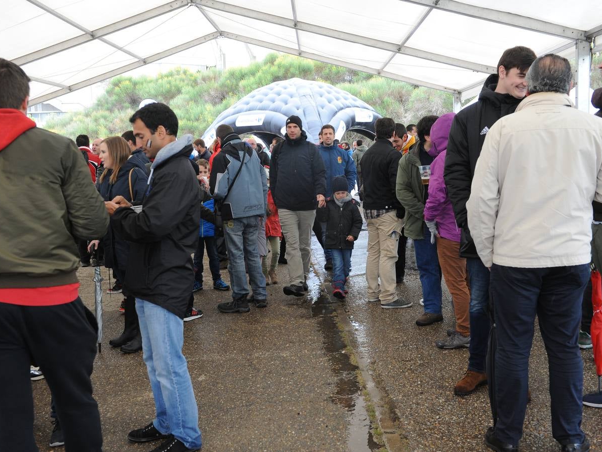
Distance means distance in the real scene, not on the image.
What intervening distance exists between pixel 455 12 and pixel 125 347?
23.1ft

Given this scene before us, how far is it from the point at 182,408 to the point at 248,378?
1196 mm

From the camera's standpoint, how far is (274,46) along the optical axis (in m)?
15.2

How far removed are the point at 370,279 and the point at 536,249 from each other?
3.34 meters

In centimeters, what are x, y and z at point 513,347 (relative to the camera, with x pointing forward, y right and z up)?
(277, 110, -63)

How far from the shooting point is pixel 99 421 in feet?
8.03

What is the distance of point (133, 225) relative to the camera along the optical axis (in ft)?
9.13

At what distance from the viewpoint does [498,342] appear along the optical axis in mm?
2836

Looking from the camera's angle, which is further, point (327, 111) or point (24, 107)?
point (327, 111)

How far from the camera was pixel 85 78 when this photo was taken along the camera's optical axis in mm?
14558

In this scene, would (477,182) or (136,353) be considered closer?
(477,182)

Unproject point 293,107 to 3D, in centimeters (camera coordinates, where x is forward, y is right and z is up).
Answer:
(1811, -25, 399)

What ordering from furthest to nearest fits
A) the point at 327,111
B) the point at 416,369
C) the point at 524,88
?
the point at 327,111 → the point at 416,369 → the point at 524,88

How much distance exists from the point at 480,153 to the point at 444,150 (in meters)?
1.67

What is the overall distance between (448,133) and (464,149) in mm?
1085

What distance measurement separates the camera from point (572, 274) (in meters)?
2.62

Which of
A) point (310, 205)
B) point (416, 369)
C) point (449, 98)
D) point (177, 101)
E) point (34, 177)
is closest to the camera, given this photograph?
point (34, 177)

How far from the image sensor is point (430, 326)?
16.5ft

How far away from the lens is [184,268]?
298 centimetres

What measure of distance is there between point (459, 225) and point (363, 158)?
2.64m

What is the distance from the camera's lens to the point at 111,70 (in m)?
15.0

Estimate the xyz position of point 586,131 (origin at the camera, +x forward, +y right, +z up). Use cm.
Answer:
(258, 136, 45)

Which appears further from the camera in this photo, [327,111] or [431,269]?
[327,111]
